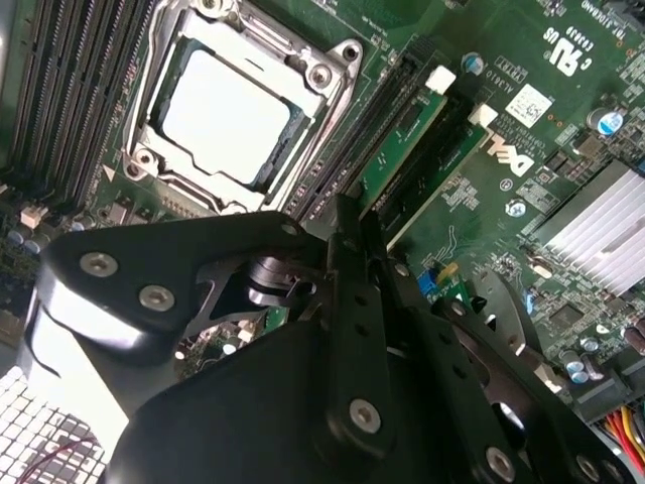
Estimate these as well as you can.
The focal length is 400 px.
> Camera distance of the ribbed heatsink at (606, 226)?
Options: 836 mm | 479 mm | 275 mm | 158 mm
158 mm
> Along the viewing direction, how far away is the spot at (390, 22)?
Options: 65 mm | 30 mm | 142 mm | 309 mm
142 mm
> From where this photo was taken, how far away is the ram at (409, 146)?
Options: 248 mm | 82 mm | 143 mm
143 mm
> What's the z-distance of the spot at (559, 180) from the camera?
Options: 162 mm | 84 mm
162 mm
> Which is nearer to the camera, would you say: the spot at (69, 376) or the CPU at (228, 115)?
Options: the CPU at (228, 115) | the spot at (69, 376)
the spot at (69, 376)
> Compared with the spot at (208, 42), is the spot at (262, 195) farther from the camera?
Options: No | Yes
Yes
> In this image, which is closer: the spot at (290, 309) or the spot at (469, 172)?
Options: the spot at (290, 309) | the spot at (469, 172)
the spot at (290, 309)
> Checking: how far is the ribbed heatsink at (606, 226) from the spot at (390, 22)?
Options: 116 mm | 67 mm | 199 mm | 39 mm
116 mm
